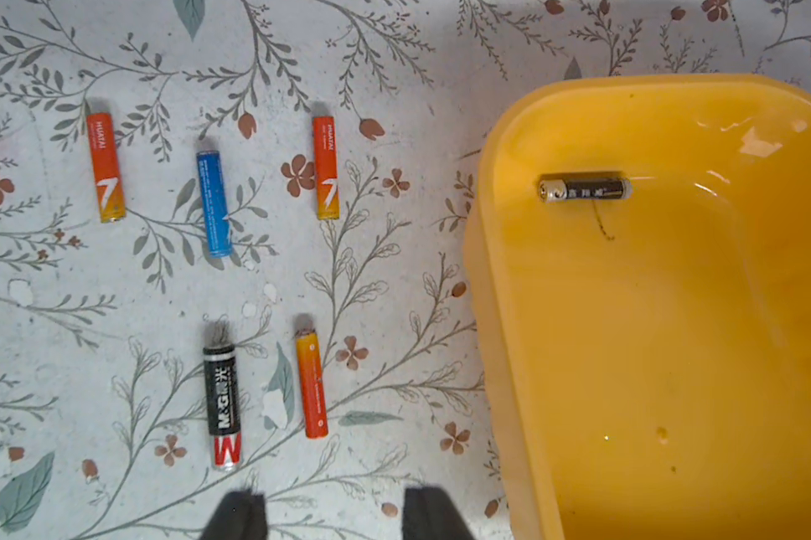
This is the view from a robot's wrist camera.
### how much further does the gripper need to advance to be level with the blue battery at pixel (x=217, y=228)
14.6 cm

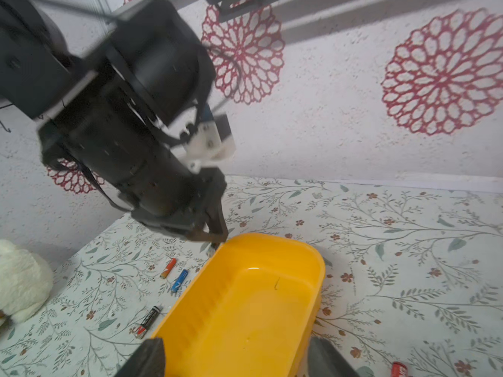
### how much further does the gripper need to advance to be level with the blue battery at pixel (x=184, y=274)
30.5 cm

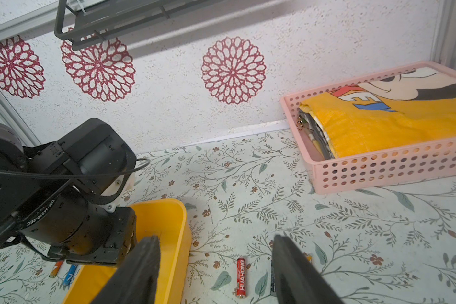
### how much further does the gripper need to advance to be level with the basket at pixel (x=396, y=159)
22.7 cm

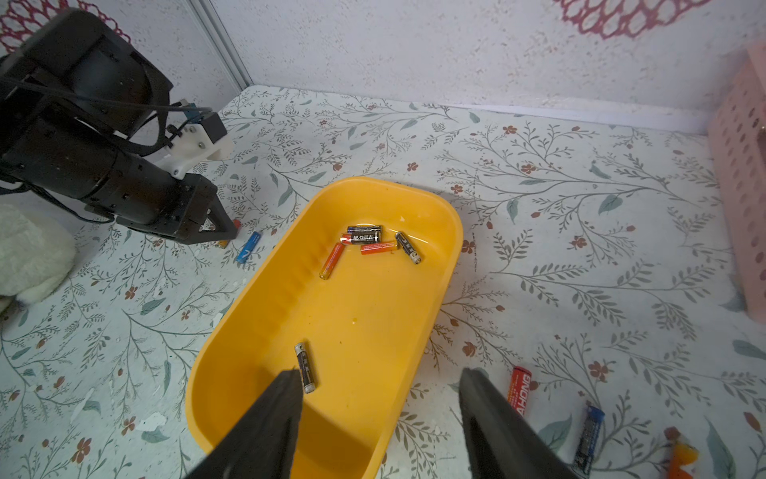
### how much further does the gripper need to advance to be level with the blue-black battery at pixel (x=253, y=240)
25.6 cm

